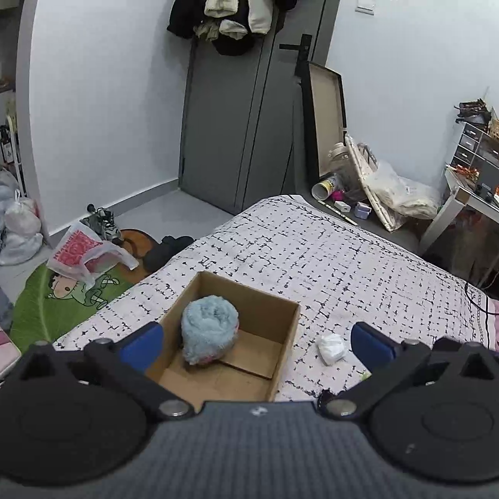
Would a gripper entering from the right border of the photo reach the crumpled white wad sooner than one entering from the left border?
yes
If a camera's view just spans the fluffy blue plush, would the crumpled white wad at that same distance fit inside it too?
yes
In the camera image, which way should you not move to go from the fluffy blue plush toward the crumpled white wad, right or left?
left
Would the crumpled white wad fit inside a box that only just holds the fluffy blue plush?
yes
